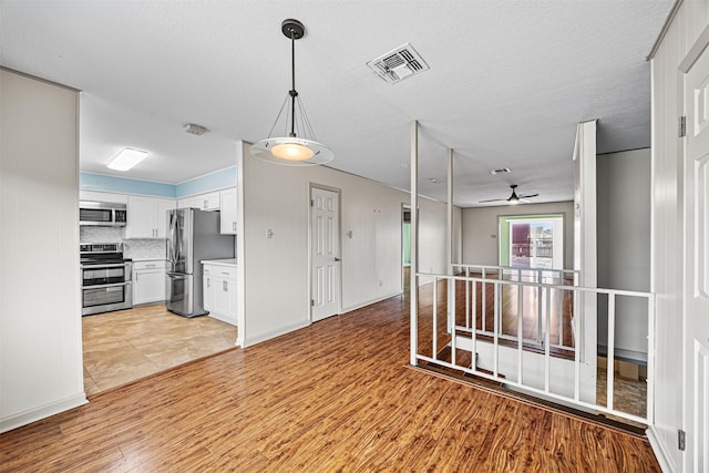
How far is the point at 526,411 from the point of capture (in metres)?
2.05

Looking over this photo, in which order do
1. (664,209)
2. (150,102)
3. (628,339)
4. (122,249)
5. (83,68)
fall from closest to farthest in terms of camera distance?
(664,209) < (83,68) < (150,102) < (628,339) < (122,249)

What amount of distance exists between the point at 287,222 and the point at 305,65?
2.23 metres

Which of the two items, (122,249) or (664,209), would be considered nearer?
(664,209)

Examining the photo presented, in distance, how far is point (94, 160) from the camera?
4.00 metres

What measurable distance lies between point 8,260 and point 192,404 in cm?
154

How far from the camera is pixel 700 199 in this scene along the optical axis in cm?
119

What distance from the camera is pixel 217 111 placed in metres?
2.57

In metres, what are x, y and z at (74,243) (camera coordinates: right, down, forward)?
(-2.10, 0.05, 2.16)

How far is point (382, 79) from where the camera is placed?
2.06 metres

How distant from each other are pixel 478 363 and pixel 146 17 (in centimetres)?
428

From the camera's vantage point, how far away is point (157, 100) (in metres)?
2.34

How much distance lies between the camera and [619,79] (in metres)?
2.04

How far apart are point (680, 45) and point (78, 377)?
4.18 meters

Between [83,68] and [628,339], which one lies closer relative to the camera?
[83,68]

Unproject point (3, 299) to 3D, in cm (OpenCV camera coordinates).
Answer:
(-226, 41, 185)

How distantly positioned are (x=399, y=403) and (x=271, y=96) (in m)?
2.59

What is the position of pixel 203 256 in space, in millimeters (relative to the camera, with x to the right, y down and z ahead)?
(-2442, 322, 4637)

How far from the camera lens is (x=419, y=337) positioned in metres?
3.68

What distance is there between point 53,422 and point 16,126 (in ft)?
6.55

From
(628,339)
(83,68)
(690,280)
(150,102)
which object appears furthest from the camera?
(628,339)

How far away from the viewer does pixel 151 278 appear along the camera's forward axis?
17.8 ft

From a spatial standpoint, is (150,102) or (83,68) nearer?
(83,68)
